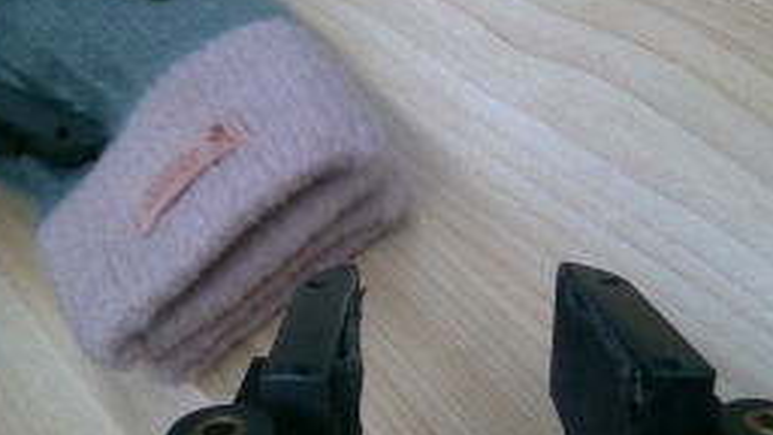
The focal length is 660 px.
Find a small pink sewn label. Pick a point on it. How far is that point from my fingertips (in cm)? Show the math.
Where the fingertips would meet: at (455, 309), depth ≈ 11.2 cm
Small pink sewn label: at (224, 140), depth ≈ 14.8 cm
Forward = object depth − fingertip depth = 14.8 − 11.2 = 3.6 cm
Right of the fingertips ≈ -4.9 cm
Down from the fingertips ≈ -3.6 cm
Straight-line distance = √(forward² + right² + down²) = √(3.6² + (-4.9)² + (-3.6)²) = 7.1 cm
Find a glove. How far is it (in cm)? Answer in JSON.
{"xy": [237, 188], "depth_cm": 14.4}
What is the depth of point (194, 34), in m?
0.190
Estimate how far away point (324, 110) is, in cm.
15.1
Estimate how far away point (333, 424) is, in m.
0.074
